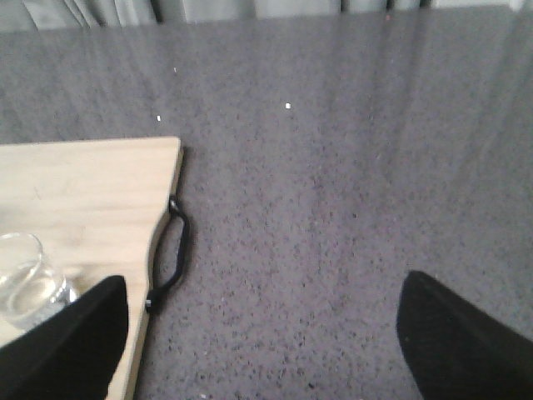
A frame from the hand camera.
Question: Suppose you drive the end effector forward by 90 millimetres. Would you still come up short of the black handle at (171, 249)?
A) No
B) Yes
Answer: B

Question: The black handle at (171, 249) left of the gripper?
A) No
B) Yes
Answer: B

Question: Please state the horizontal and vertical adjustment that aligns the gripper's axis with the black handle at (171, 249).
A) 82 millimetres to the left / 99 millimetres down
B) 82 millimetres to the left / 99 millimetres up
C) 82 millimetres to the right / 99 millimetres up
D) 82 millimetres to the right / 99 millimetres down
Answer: A

